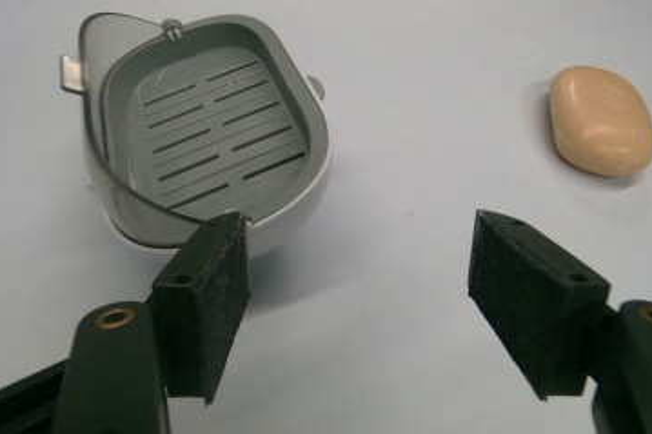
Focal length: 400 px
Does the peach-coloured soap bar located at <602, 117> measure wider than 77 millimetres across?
No
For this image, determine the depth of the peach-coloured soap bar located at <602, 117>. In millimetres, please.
224 millimetres
